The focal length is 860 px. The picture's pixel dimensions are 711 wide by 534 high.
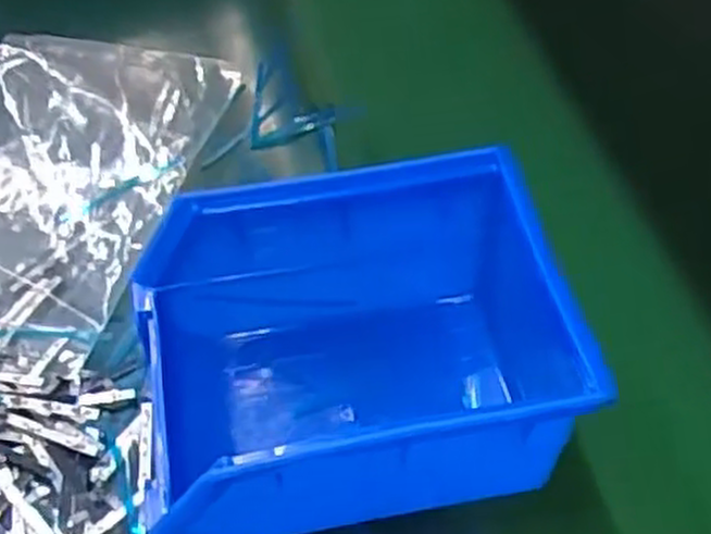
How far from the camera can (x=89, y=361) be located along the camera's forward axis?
332 millimetres

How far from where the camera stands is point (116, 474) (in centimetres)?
29.9

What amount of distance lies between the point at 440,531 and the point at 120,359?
139 mm

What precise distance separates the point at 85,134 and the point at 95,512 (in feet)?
0.633

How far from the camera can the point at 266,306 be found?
0.328m

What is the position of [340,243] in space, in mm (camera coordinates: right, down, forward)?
(-5, -8, 314)

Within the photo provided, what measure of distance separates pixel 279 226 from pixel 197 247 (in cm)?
3.0

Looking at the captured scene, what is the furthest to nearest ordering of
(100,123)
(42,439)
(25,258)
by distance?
(100,123) > (25,258) > (42,439)

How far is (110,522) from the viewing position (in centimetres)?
28.7

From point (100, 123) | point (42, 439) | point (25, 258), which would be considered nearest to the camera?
point (42, 439)

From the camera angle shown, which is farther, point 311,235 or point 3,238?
point 3,238

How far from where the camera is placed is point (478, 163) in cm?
30.3

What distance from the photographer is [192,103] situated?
16.33 inches

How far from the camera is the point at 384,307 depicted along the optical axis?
1.116 ft

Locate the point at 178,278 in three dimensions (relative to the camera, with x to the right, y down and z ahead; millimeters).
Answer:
(-64, 5, 313)

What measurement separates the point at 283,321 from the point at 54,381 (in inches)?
3.51

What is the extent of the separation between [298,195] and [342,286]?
4.9cm

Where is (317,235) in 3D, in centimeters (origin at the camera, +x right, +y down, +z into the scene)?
(-1.3, -1.1, 30.8)

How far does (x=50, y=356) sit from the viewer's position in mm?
327

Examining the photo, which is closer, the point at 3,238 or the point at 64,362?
the point at 64,362

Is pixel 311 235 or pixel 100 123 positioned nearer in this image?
pixel 311 235

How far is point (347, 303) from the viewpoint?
13.23 inches

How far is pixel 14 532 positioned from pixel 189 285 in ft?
0.339
